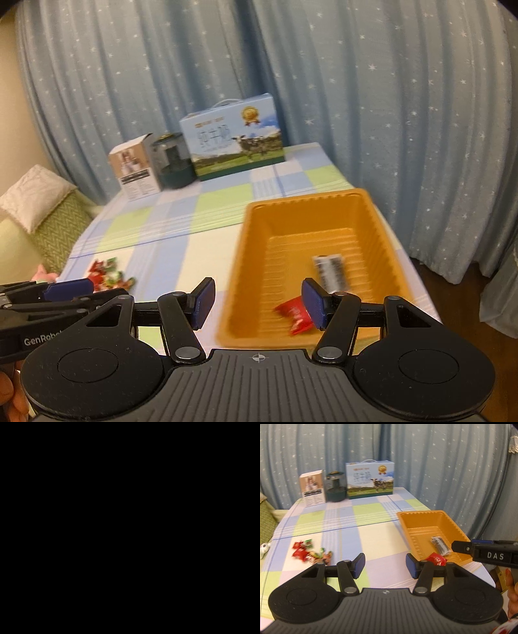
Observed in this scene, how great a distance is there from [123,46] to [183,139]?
0.652 meters

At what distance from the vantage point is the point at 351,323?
7.2 cm

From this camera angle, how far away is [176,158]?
70.2cm

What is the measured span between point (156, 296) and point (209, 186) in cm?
39.0

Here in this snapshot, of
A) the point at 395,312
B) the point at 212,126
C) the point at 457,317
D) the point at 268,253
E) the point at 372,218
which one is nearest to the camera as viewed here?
the point at 395,312

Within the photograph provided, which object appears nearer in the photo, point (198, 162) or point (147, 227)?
point (147, 227)

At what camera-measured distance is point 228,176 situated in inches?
28.59

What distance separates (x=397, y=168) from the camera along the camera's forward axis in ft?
2.650

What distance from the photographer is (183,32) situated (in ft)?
2.363

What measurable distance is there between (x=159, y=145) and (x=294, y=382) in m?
0.748

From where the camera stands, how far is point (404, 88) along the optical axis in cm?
64.5

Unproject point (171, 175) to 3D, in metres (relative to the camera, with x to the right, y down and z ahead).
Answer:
(-0.271, -0.155, 0.719)

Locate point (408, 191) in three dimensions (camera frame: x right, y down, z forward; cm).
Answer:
(64.6, -14.2, 89.8)

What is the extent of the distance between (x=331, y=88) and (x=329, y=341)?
85.8 cm

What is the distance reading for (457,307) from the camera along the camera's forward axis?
867 millimetres

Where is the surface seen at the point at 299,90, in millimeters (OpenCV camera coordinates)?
(145, -469, 760)

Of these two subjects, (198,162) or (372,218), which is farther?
(198,162)

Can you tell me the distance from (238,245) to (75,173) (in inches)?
62.04

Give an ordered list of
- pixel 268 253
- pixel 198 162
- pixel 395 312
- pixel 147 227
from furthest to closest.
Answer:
pixel 198 162 → pixel 147 227 → pixel 268 253 → pixel 395 312

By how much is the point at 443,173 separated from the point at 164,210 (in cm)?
108.8

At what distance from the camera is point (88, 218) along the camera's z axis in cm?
123.6

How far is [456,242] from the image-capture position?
87.6 cm

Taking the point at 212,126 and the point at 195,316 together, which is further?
the point at 212,126
